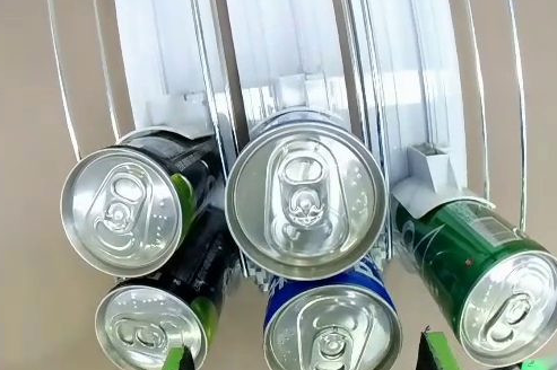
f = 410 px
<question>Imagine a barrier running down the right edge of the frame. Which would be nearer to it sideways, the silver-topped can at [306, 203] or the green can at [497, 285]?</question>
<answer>the green can</answer>
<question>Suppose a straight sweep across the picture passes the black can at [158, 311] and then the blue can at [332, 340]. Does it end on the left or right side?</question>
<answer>right</answer>
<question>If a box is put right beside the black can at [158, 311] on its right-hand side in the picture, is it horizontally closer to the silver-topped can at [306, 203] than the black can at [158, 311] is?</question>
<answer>yes</answer>
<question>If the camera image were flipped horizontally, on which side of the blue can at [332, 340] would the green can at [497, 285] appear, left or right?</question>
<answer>left</answer>
